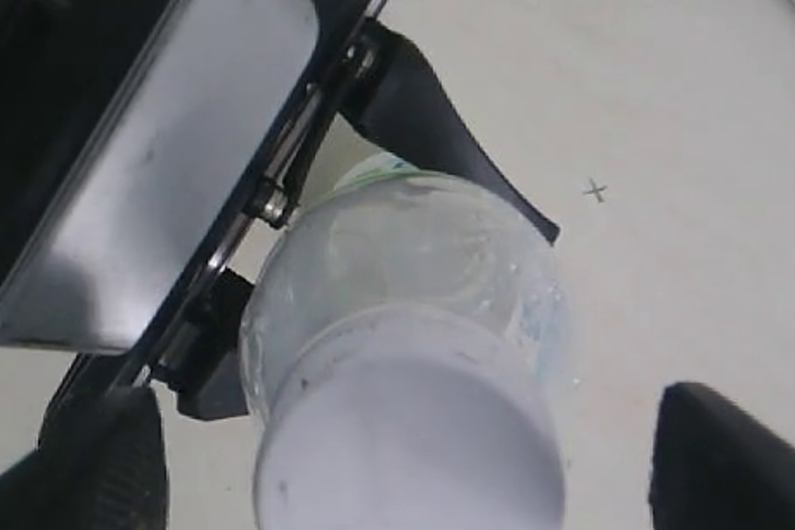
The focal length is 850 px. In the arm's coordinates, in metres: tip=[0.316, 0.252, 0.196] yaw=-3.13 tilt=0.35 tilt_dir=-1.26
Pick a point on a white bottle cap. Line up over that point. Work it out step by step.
White bottle cap: pixel (411, 494)
Going straight down, the gripper lands at: (414, 450)
Offset right in the image ≈ 0.001 m
Offset up in the image ≈ -0.003 m
Image right, in the arm's axes = (cos(yaw), sin(yaw)) = (cos(-3.13), sin(-3.13)) = (-1.000, -0.012)
Image up, in the arm's axes = (-sin(yaw), cos(yaw)) = (0.012, -1.000)
Move = offset right * image right + offset up * image up = 0.001 * (-1.000, -0.012) + (-0.003) * (0.012, -1.000) = (-0.001, 0.003) m
New position = tip + move = (0.316, 0.252) + (-0.001, 0.003) = (0.315, 0.255) m
Distance to move = sqrt((-0.001)^2 + 0.003^2) = 0.003 m
Lined up before the move (within 0.02 m)? 0.003 < 0.02, so yes
